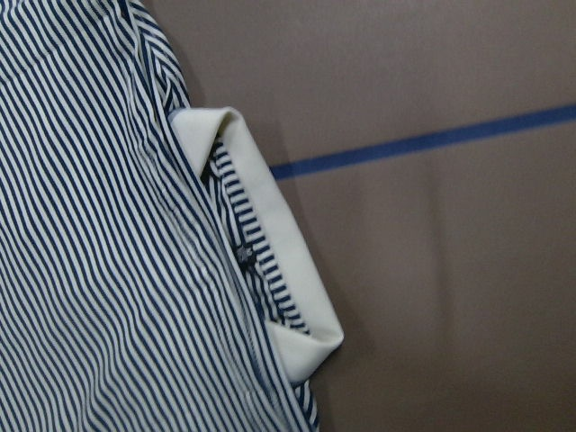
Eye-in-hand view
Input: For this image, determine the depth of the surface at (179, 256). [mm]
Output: 278 millimeters.
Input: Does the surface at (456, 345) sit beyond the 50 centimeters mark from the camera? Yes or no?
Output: No.
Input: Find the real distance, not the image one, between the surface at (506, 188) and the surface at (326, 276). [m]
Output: 0.121 meters.
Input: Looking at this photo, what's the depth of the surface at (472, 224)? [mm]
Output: 253 millimeters.
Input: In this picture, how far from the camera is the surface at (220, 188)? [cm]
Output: 26.9 centimeters.
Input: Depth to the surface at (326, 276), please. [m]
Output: 0.266 meters.
